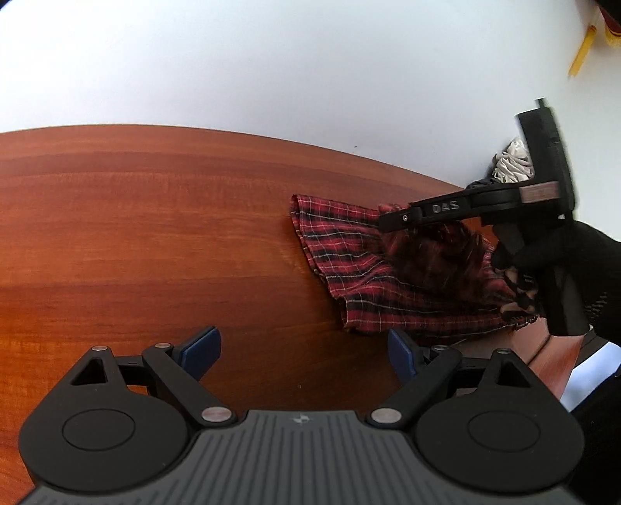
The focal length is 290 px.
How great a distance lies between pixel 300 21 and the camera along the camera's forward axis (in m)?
0.372

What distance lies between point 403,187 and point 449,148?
27.5 centimetres

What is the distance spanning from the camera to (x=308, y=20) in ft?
1.227

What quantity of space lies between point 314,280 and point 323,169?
27.4 cm

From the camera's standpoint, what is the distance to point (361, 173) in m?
0.581

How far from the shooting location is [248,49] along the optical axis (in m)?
0.384

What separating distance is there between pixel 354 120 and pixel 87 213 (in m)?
0.535

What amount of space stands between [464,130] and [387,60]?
36.9 cm

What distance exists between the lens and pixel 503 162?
2.661 feet

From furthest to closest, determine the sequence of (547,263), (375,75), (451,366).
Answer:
1. (375,75)
2. (547,263)
3. (451,366)

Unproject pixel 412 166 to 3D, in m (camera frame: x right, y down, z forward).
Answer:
(0.288, -0.261, 0.750)

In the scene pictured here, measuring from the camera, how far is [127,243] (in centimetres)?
24.3

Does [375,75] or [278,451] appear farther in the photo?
[375,75]

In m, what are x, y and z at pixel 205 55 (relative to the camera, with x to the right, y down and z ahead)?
(-0.165, -0.328, 0.364)

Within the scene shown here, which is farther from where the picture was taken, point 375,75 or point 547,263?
point 375,75

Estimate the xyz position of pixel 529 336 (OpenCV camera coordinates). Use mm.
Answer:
(424, 145, 431)

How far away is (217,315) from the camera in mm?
239

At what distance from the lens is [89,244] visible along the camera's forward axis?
0.221m

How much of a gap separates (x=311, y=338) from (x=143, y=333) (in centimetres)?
14.6

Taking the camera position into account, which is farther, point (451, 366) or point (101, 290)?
point (101, 290)

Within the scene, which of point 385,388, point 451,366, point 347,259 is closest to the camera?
point 451,366

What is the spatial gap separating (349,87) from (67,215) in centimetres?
52.8

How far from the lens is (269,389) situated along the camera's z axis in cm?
21.3
